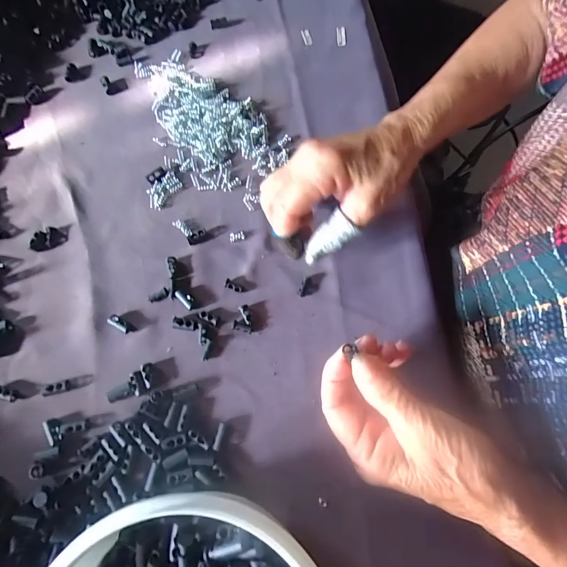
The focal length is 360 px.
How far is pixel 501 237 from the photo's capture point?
0.809 ft

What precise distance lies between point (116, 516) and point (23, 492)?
0.377ft

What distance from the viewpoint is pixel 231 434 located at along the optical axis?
10.36 inches

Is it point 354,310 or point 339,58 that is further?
point 339,58

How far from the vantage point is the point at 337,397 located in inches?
8.95

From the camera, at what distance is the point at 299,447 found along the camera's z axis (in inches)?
10.42

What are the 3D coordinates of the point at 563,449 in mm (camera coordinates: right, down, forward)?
(167, 98, 215)

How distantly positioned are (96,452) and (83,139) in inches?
10.93

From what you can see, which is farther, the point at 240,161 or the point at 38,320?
the point at 240,161

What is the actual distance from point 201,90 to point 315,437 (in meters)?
0.333

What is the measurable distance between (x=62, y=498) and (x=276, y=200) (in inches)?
9.74

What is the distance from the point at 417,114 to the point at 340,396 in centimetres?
19.9

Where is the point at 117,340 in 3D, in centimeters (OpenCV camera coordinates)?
(-13.1, 4.5, 28.6)

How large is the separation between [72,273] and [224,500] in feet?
0.723

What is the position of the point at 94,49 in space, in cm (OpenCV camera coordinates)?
(-19.4, -24.1, 37.2)

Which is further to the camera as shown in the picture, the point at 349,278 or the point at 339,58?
the point at 339,58

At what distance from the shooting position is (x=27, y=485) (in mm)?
250

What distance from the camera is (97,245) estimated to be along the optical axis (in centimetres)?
30.9

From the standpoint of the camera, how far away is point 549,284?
217 mm

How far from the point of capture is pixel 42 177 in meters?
0.329

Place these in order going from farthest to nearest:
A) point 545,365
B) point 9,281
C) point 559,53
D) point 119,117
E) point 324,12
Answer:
point 324,12, point 119,117, point 9,281, point 559,53, point 545,365

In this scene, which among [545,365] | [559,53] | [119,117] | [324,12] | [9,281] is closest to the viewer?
[545,365]

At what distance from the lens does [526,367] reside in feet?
0.785
